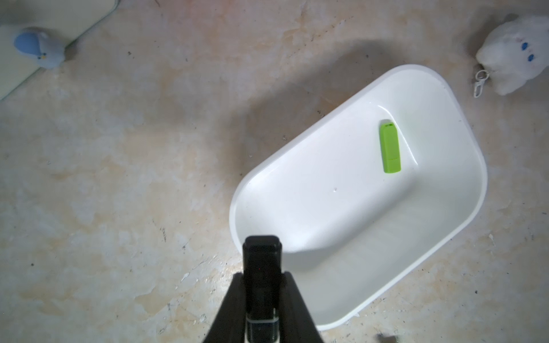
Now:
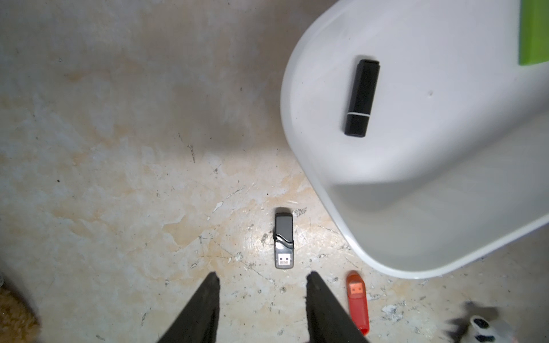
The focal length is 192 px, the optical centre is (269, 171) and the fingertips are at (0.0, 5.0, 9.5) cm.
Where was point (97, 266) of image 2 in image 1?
[64, 342]
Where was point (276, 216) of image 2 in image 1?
[233, 281]
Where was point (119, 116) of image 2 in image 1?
[100, 207]
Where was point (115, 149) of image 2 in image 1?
[93, 234]
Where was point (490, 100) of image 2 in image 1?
[371, 193]
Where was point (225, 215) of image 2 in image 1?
[191, 283]
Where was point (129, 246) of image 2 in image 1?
[100, 319]
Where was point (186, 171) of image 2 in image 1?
[157, 249]
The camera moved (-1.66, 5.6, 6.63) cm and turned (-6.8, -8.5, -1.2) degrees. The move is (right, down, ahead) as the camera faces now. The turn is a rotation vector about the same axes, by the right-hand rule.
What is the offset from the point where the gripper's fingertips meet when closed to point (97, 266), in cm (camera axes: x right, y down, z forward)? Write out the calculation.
Match in image 1: (64, 342)
Lens distortion: small
Without the rotation = (64, 342) rotated by (6.8, 8.5, 1.2) degrees = (127, 285)
Parallax in x = 127 - 97 = 30 px
Pixels from centre = 127 - 269 = -142 px
Depth = (focal length * move right - pixels from centre * move ahead) / parallax = (192 * (-1.66) - (-142) * 6.63) / 30 = (-318.72 - (-941.46)) / 30 = 622.74 / 30 = 20.8 cm
Right of the camera ≈ -18.7 cm
Down from the camera ≈ 9.6 cm
Offset = (right, down, depth) - fingertips = (-18.7, 9.6, 20.8) - (0.0, 5.0, 9.5) = (-18.7, 4.6, 11.3) cm
Would closing now pinch that exact spot? no
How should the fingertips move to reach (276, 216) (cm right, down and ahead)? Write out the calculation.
Match in image 1: (233, 281)
Lens distortion: small, but non-square pixels can throw off triangulation
Depth ≈ 18.5 cm
Right of the camera ≈ 0.7 cm
Down from the camera ≈ 4.0 cm
Offset = (right, down, depth) - fingertips = (0.7, 4.0, 18.5) - (0.0, 5.0, 9.5) = (0.7, -1.0, 9.0) cm
Would closing now pinch that exact spot? no
